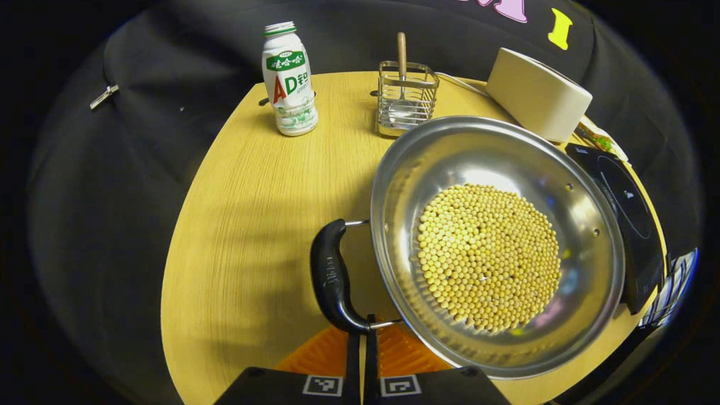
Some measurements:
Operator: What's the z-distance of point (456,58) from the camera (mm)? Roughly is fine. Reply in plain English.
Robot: Maybe 526 mm.
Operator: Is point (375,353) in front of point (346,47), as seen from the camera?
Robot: Yes.
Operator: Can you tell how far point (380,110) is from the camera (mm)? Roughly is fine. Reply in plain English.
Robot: Somewhere near 284 mm.
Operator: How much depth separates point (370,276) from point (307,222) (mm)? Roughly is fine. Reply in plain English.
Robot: 33 mm farther.
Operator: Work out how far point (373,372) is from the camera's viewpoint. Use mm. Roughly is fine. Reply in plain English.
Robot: Approximately 67 mm.
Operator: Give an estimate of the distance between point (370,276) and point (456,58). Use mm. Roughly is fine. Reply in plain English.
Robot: Roughly 746 mm.
